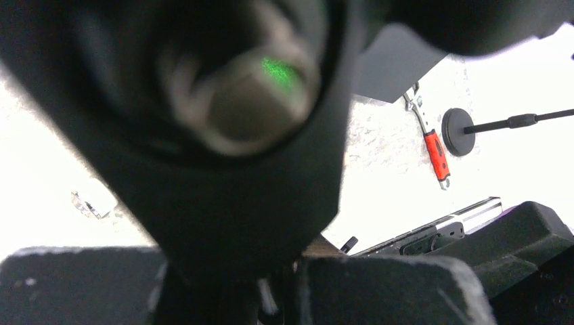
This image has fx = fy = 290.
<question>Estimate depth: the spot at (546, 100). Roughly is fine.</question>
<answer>About 25 inches</answer>
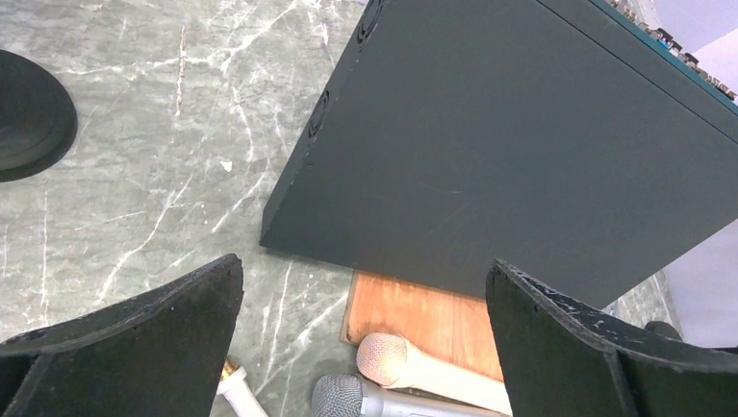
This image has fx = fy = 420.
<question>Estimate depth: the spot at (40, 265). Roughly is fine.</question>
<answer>About 12 inches</answer>
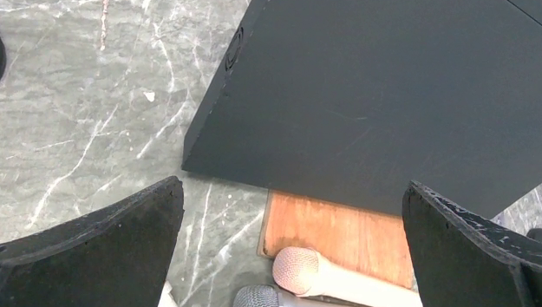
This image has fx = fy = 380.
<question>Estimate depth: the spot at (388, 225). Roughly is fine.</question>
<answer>About 19 inches</answer>
